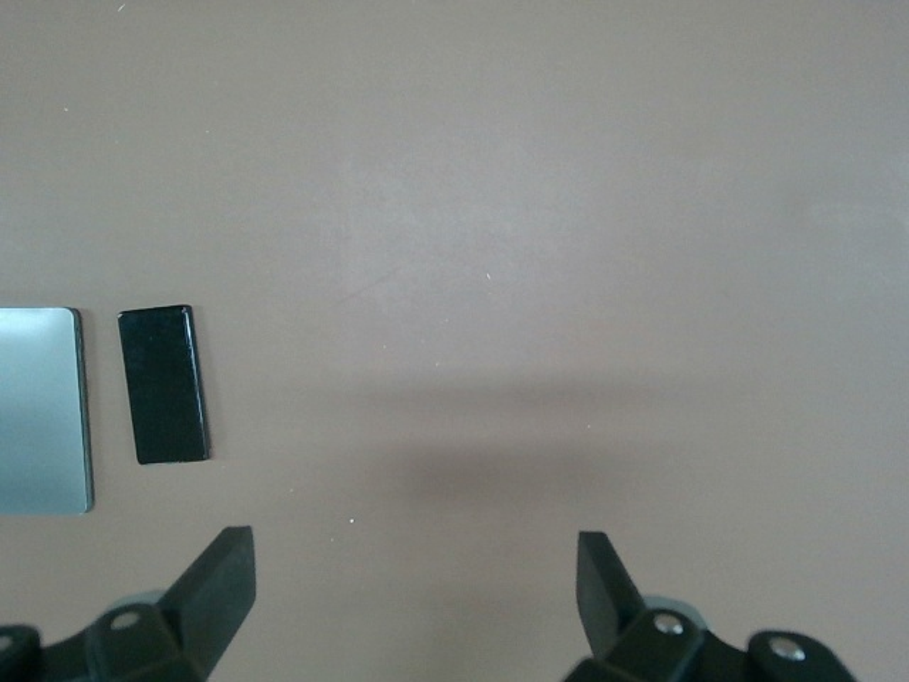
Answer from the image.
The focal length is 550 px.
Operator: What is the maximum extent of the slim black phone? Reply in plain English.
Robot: Best guess, 15.3 cm.
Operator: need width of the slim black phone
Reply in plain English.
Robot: Best guess: 7.4 cm.
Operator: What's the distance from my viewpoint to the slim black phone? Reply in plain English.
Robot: Estimated at 53.9 cm.
